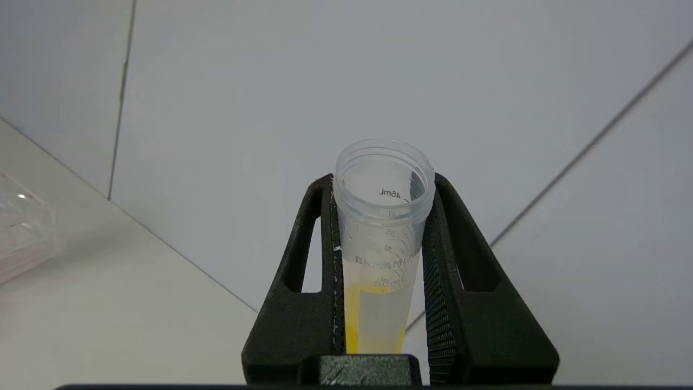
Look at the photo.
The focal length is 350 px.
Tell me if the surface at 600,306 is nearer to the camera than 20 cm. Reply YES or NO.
NO
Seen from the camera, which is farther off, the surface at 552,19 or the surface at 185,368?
the surface at 185,368
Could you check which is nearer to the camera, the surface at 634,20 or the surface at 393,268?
The surface at 393,268 sits closer.
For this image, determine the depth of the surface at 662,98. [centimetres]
The depth is 22.0 cm.
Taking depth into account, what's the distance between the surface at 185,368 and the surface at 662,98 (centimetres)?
Looks like 45.4 cm.
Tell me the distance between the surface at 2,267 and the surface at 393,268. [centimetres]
About 39.5 cm, straight-line.
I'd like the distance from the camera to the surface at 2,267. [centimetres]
It's roughly 33.6 cm from the lens.
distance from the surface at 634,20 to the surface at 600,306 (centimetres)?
Roughly 21.0 cm.
